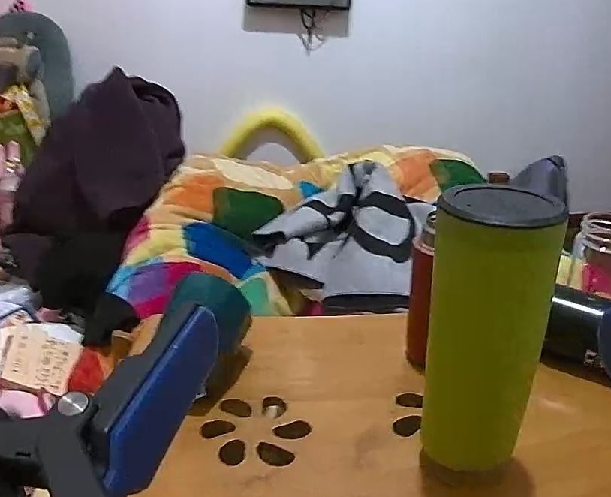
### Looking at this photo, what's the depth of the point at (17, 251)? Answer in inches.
33.8

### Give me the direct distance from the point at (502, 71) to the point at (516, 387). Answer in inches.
75.1

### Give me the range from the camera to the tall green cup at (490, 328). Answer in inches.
8.1

